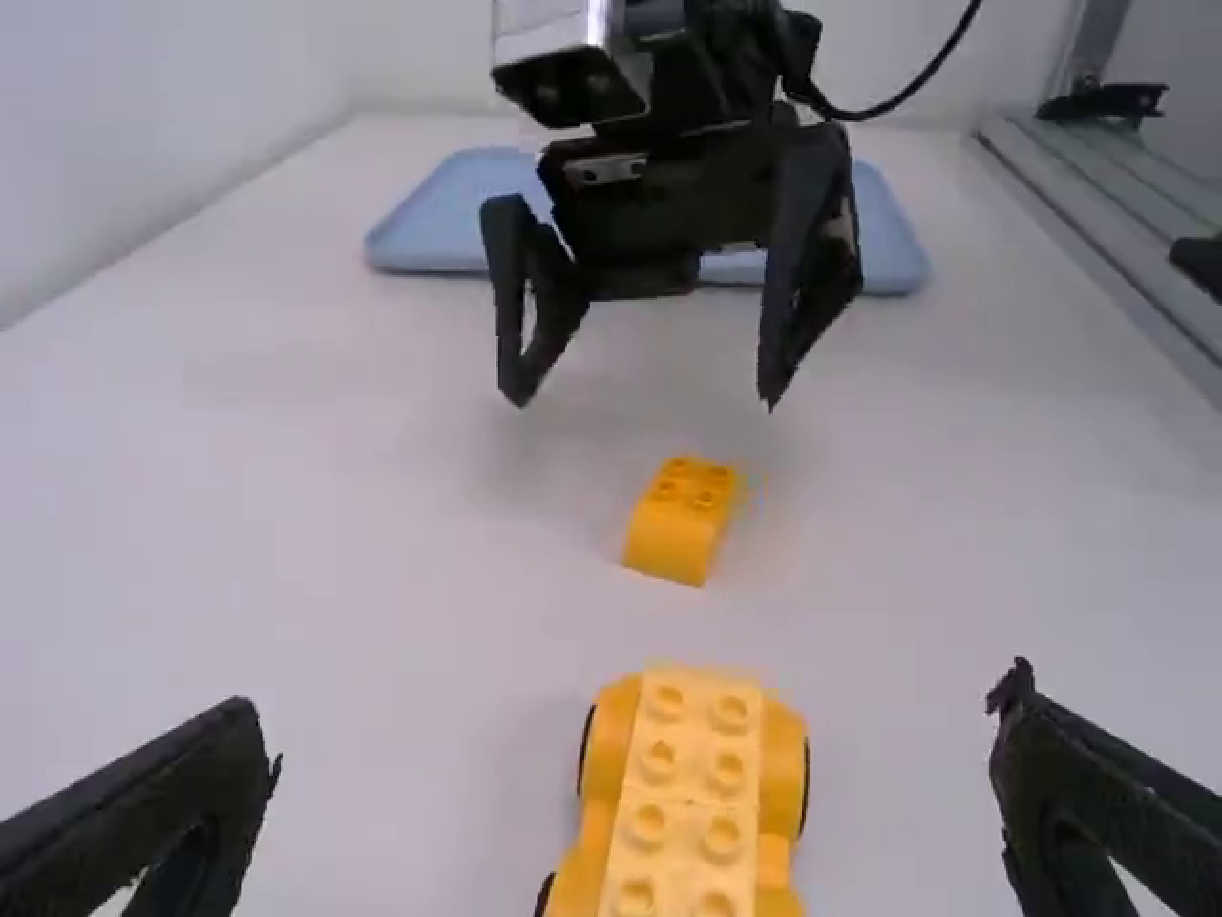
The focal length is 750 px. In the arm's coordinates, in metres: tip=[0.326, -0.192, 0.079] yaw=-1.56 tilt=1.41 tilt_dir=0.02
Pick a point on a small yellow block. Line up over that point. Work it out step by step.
Small yellow block: pixel (680, 516)
Where the gripper would land: below the picture
Error right in the picture: about 0.014 m
Error up in the picture: about 0.156 m
Picture right, in the arm's axes = (cos(yaw), sin(yaw)) = (cos(-1.56), sin(-1.56)) = (0.011, -1.000)
Picture up, in the arm's axes = (-sin(yaw), cos(yaw)) = (1.000, 0.011)
Move = error right * picture right + error up * picture up = 0.014 * (0.011, -1.000) + 0.156 * (1.000, 0.011) = (0.156, -0.012) m
Target = tip + move = (0.326, -0.192) + (0.156, -0.012) = (0.482, -0.204) m
Distance to move = sqrt(0.156^2 + (-0.012)^2) = 0.156 m
Lined up before moving (within 0.02 m)? 0.156 >= 0.02, so no
